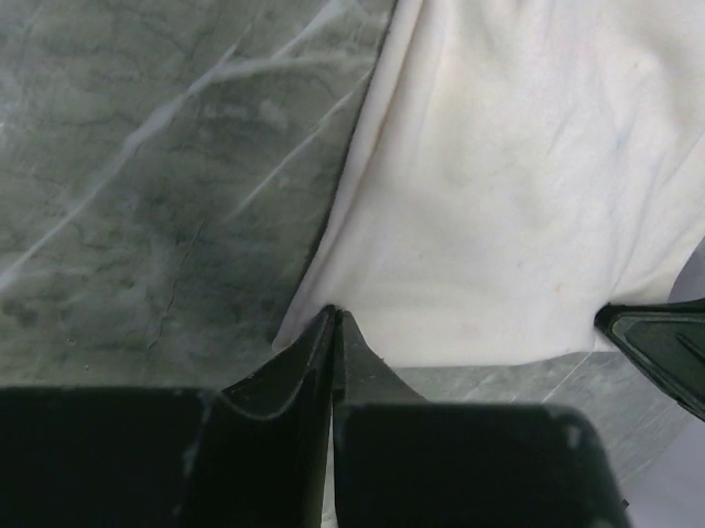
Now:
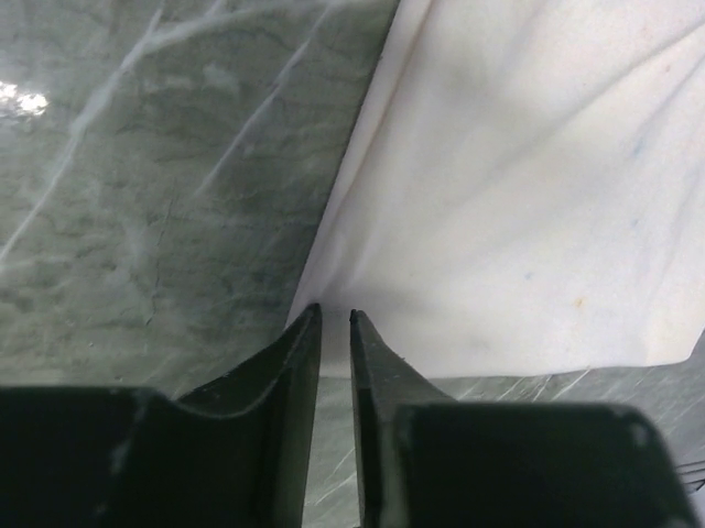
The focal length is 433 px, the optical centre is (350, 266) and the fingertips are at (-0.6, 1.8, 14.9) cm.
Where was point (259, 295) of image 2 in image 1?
[263, 325]
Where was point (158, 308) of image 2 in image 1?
[164, 332]
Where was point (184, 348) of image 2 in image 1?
[180, 376]
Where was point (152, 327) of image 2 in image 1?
[154, 351]
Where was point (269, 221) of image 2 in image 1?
[287, 252]
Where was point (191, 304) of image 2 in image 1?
[198, 329]
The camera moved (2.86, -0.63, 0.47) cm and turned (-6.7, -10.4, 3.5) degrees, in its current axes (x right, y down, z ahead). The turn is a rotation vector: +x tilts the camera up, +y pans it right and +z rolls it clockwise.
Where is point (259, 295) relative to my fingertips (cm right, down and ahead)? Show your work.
In image 1: (263, 325)
Lens distortion: small
Corrected for the turn = (263, 325) rotated by (6.7, 10.4, -3.5) degrees = (345, 276)
Shift in x = 345 - 259 = 86 px
Pixels from centre = 345 - 350 = -5 px
Depth = (focal length * move right - pixels from centre * move ahead) / shift = (433 * 2.86 - (-5) * 0.47) / 86 = (1238.38 - (-2.35)) / 86 = 1240.73 / 86 = 14.4 cm
Right of the camera = (x - centre x) * depth / focal length = (259 - 350) * 14.4 / 433 = -3.0 cm
Down from the camera = (y - centre y) * depth / focal length = (295 - 266) * 14.4 / 433 = 1.0 cm
Offset = (right, down, depth) - fingertips = (-3.0, 1.0, 14.4) - (-0.6, 1.8, 14.9) = (-2.4, -0.8, -0.5) cm
Between the fingers? maybe
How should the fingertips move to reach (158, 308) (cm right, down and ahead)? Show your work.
In image 1: (164, 332)
Lens distortion: small
Corrected for the turn = (164, 332) rotated by (6.7, 10.4, -3.5) degrees = (255, 287)
Shift in x = 255 - 158 = 97 px
Pixels from centre = 255 - 350 = -95 px
Depth = (focal length * move right - pixels from centre * move ahead) / shift = (433 * 2.86 - (-95) * 0.47) / 97 = (1238.38 - (-44.65)) / 97 = 1283.03 / 97 = 13.2 cm
Right of the camera = (x - centre x) * depth / focal length = (158 - 350) * 13.2 / 433 = -5.9 cm
Down from the camera = (y - centre y) * depth / focal length = (308 - 266) * 13.2 / 433 = 1.3 cm
Offset = (right, down, depth) - fingertips = (-5.9, 1.3, 13.2) - (-0.6, 1.8, 14.9) = (-5.3, -0.5, -1.7) cm
Between the fingers? no
